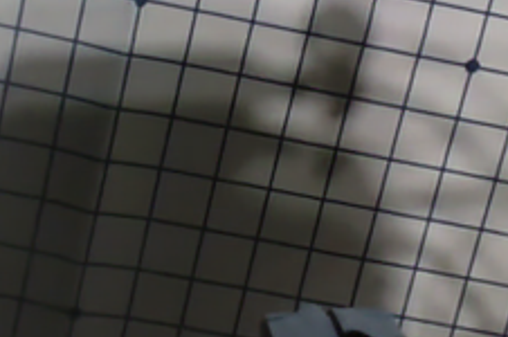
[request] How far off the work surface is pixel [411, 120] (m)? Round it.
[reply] 0.00 m
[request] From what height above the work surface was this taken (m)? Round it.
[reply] 0.41 m
